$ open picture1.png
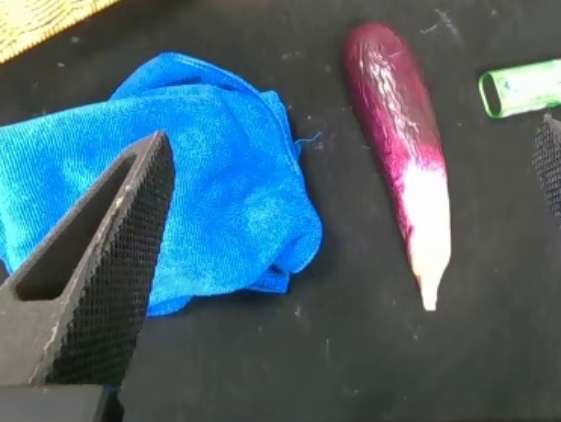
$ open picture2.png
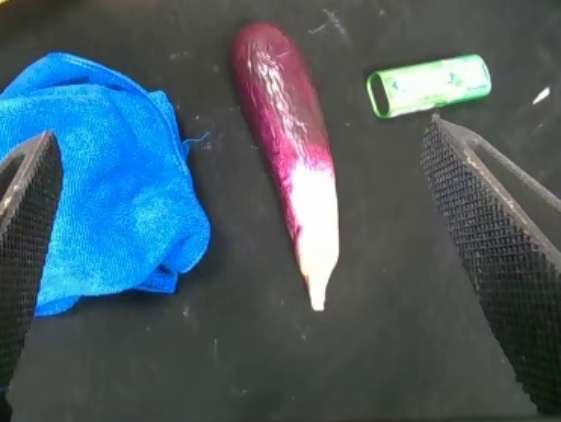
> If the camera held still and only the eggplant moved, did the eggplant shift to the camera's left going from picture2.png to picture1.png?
no
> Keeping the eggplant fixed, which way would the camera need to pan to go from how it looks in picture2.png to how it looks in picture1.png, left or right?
left
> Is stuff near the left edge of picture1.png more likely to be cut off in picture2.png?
yes
